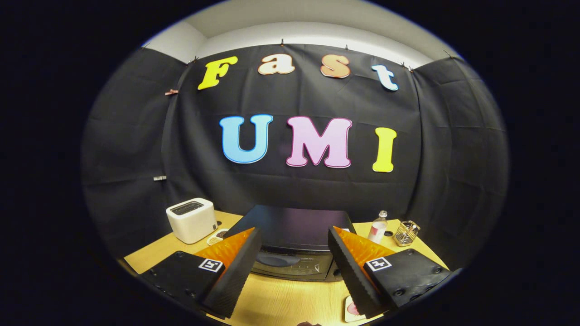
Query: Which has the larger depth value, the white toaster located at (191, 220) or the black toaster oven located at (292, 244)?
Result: white toaster
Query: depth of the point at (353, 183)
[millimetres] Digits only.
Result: 817
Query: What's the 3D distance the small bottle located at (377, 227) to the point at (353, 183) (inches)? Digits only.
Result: 16.0
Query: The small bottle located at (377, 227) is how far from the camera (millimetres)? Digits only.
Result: 441
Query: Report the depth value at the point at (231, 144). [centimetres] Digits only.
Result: 81.0
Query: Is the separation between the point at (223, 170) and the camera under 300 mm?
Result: No.
